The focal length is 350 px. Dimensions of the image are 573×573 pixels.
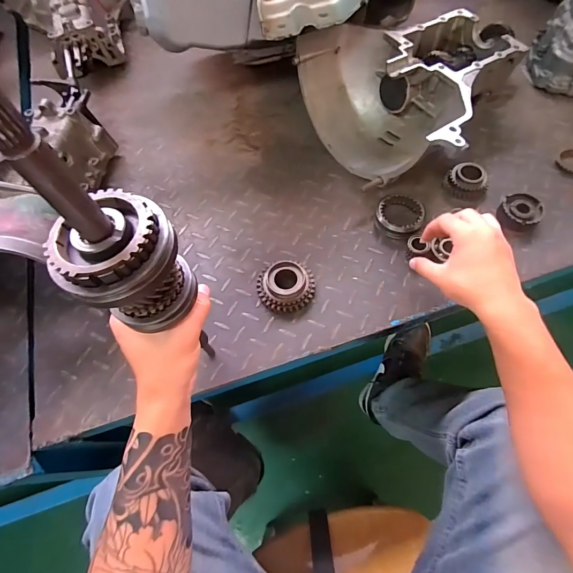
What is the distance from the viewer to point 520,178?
55.4 centimetres

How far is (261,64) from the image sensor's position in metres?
0.706

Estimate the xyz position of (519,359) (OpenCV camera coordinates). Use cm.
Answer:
(22.3, 7.0, 33.7)

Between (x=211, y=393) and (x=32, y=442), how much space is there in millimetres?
216

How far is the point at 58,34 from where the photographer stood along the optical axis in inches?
25.44

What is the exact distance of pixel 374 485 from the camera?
0.953 metres

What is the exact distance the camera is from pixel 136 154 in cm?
61.1

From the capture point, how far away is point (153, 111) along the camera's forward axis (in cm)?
66.8

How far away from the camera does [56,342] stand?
0.466 m

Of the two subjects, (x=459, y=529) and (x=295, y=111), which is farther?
(x=295, y=111)

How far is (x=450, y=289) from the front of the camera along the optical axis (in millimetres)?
389

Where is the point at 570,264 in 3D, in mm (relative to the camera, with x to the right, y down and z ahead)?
(384, -30, 475)

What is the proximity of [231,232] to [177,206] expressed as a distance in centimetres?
10.2

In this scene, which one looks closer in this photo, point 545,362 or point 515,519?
point 545,362

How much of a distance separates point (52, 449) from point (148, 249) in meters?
0.347

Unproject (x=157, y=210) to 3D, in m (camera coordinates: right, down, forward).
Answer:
(-0.088, -0.052, 0.240)

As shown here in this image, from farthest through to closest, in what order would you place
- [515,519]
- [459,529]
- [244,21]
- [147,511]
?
[244,21] > [459,529] > [515,519] > [147,511]

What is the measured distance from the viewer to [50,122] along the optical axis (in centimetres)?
54.6

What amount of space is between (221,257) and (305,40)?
35.6 cm

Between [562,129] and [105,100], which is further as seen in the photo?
[105,100]

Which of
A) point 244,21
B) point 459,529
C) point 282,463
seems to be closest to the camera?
point 459,529

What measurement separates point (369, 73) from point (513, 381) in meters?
0.516

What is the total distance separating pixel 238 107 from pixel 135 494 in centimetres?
62.9
